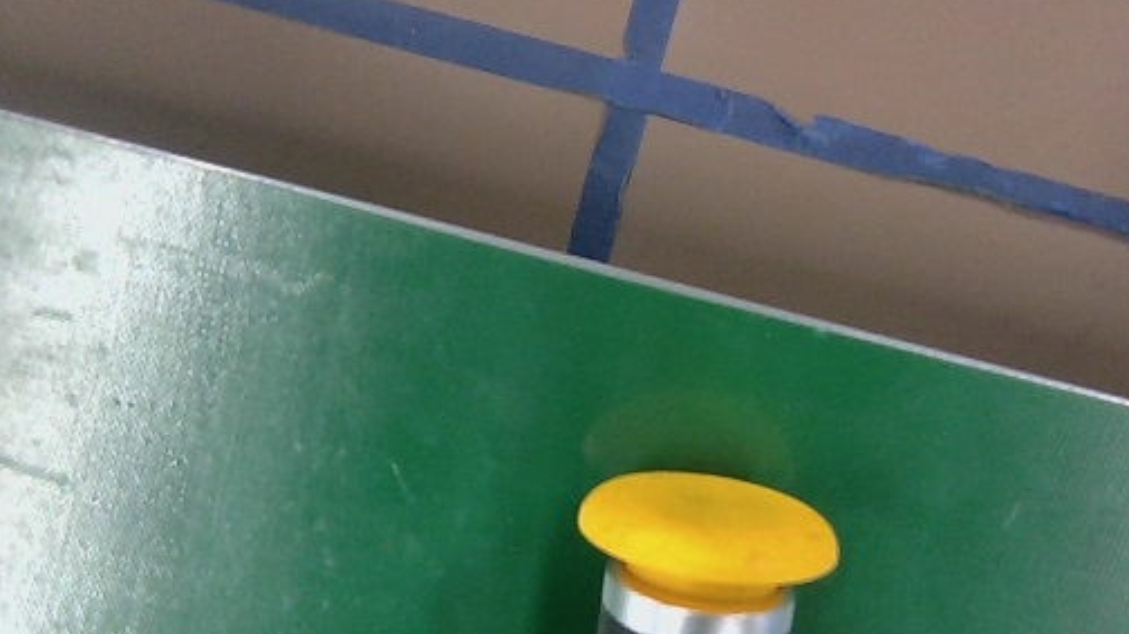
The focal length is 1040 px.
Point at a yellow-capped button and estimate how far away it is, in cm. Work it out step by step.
Pixel: (706, 541)
Opposite edges: (579, 514), (833, 568)
Apparent size = √((833 − 579)² + (568 − 514)²) = 260 px
Physical size ≈ 4.0 cm
Depth = focal length × physical size / apparent size = 1040 × 4.0 / 260 = 16.0 cm
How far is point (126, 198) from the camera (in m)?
0.169
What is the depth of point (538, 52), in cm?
23.3
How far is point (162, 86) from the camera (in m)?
0.233
